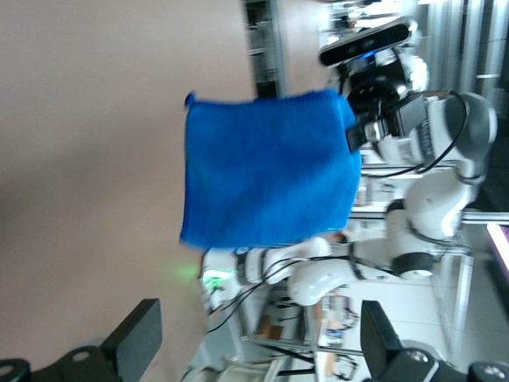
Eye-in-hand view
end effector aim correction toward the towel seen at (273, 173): 0mm to the right, 65mm up
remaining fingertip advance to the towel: 193mm
